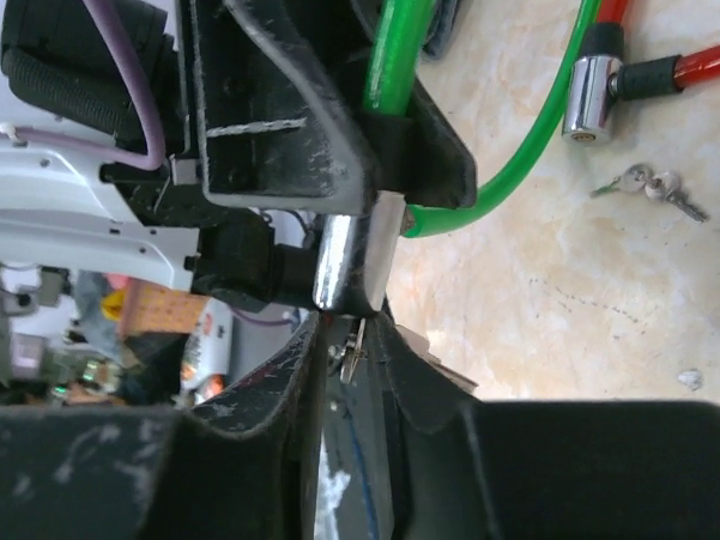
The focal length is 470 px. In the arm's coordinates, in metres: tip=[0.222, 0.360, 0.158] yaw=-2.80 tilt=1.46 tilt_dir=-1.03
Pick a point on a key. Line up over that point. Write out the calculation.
Key: at (351, 346)
Where the gripper would land: (352, 320)
Error right in the picture ≈ -0.006 m
Error up in the picture ≈ -0.007 m
Picture right, in the arm's axes = (cos(yaw), sin(yaw)) = (cos(-2.80), sin(-2.80)) = (-0.942, -0.335)
Picture up, in the arm's axes = (-sin(yaw), cos(yaw)) = (0.335, -0.942)
Move = error right × picture right + error up × picture up = -0.006 × (-0.942, -0.335) + (-0.007) × (0.335, -0.942) = (0.003, 0.009) m
Goal = tip + move = (0.222, 0.360) + (0.003, 0.009) = (0.225, 0.369) m
Distance to move = √(0.003² + 0.009²) = 0.009 m
Lined up before moving (within 0.02 m)? 0.009 < 0.02, so yes
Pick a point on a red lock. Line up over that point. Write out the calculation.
Red lock: at (648, 72)
Where the gripper would land: (352, 320)
Error right in the picture ≈ 0.061 m
Error up in the picture ≈ 0.124 m
Picture right, in the arm's axes = (cos(yaw), sin(yaw)) = (cos(-2.80), sin(-2.80)) = (-0.942, -0.335)
Picture up, in the arm's axes = (-sin(yaw), cos(yaw)) = (0.335, -0.942)
Move = error right × picture right + error up × picture up = 0.061 × (-0.942, -0.335) + 0.124 × (0.335, -0.942) = (-0.016, -0.137) m
Goal = tip + move = (0.222, 0.360) + (-0.016, -0.137) = (0.206, 0.223) m
Distance to move = √((-0.016)² + (-0.137)²) = 0.138 m
Lined up before moving (within 0.02 m)? 0.138 ≥ 0.02, so no
